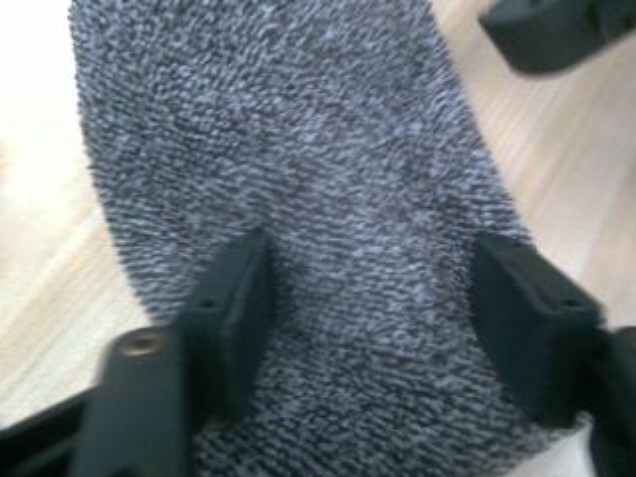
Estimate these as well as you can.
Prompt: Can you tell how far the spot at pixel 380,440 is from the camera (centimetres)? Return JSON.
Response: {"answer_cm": 8.0}

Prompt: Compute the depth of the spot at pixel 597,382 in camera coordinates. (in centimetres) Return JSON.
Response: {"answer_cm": 6.0}

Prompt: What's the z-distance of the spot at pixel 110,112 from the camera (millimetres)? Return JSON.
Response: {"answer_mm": 96}

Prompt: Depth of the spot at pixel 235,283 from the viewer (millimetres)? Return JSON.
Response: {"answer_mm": 75}

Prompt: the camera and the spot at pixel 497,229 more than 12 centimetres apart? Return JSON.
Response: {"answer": false}

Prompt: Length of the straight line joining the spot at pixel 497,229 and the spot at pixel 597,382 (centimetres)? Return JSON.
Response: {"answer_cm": 4.4}

